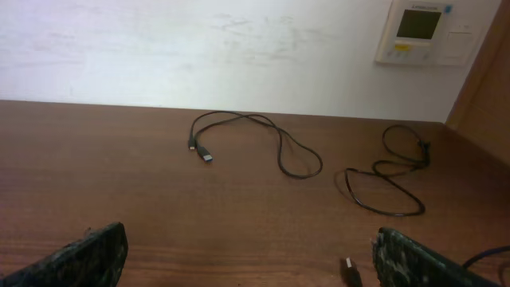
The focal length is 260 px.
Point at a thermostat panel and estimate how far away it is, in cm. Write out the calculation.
Pixel: (421, 30)
Edges: (384, 31), (475, 33)
Size in the image = √((475 - 384)² + (33 - 31)²) = 91 px
Actual size ≈ 20.6 cm
Distance = focal length · actual size / size in the image = 260 · 20.6 / 91 = 58.9 cm
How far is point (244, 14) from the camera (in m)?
0.529
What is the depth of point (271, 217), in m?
0.338
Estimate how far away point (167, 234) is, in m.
0.299
